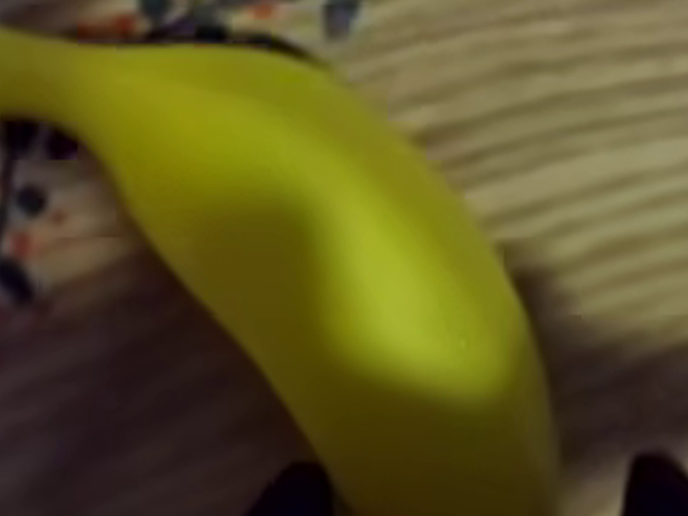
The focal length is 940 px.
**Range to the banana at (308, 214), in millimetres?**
about 113 mm

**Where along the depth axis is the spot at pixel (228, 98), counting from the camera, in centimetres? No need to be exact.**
about 12 cm

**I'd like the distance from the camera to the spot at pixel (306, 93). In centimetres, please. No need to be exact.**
about 12 cm

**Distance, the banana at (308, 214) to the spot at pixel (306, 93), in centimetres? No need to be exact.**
about 2 cm

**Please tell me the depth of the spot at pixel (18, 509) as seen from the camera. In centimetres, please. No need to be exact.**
about 15 cm

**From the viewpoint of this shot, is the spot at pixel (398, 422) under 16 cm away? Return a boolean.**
true

